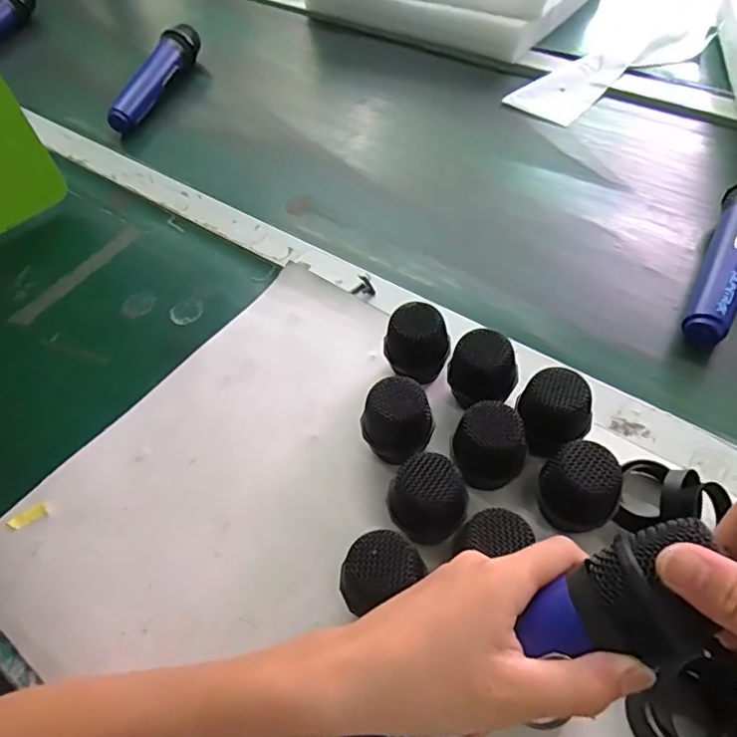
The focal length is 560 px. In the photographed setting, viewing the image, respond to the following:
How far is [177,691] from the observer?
0.248 metres

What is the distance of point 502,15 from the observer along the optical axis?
706 millimetres

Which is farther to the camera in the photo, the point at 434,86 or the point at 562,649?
the point at 434,86

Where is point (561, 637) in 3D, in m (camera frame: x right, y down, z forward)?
(0.082, 0.115, 0.239)

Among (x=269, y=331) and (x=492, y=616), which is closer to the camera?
(x=492, y=616)

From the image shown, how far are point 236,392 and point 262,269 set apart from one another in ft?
0.456

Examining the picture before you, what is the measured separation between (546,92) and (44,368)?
2.044ft

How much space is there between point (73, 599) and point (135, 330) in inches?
8.96

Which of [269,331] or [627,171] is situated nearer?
[269,331]

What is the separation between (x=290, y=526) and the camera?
37.6cm

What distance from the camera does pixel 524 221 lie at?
564 millimetres

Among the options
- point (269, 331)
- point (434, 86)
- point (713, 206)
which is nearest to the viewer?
point (269, 331)

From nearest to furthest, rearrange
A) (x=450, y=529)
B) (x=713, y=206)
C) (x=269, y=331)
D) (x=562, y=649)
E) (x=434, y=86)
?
(x=562, y=649) < (x=450, y=529) < (x=269, y=331) < (x=713, y=206) < (x=434, y=86)

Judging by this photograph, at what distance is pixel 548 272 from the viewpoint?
521 millimetres

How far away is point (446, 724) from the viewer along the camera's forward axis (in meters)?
0.224

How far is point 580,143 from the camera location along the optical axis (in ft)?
2.056

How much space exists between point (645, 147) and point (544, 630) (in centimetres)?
55.9

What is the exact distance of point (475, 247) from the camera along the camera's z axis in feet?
1.774

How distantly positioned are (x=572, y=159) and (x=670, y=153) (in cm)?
10.3

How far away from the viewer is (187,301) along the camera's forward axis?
50.2 cm

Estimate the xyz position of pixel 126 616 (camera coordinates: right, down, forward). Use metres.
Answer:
(-0.150, 0.155, 0.350)

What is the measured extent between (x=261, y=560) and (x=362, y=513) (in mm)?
72

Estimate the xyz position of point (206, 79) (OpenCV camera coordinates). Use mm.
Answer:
(-224, -401, 778)
